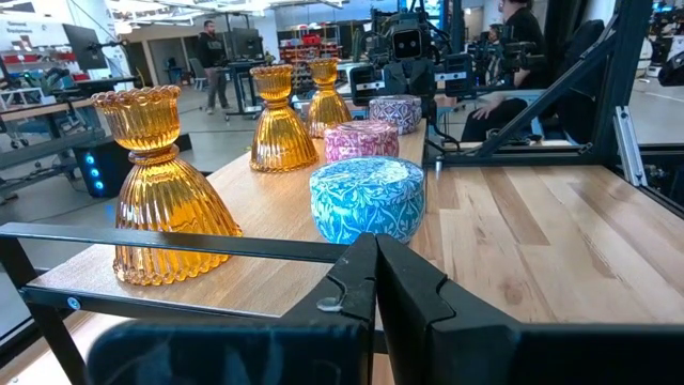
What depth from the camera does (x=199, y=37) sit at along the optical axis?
407.5 cm

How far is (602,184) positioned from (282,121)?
0.57 meters

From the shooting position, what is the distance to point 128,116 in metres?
0.16

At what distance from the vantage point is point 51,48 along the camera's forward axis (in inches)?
122.35

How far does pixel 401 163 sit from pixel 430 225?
13.43 inches

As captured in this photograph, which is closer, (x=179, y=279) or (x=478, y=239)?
(x=179, y=279)

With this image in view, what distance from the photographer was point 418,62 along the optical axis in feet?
1.72

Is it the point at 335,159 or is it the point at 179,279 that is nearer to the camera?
the point at 179,279

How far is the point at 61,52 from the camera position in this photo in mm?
3186

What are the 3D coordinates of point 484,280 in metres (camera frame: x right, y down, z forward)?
(0.154, 0.093, 0.379)

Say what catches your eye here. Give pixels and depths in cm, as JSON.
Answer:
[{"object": "blue holder", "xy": [369, 200], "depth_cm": 15.7}]

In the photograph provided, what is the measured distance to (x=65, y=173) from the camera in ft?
12.02

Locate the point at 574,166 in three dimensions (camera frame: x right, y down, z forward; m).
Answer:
(0.451, -0.058, 0.674)

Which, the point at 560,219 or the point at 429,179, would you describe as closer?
the point at 560,219

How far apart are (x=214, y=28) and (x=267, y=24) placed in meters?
0.69

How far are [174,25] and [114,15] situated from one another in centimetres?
61.7

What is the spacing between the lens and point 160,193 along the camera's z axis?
17.5 centimetres

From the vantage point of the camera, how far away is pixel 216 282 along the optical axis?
6.62 inches
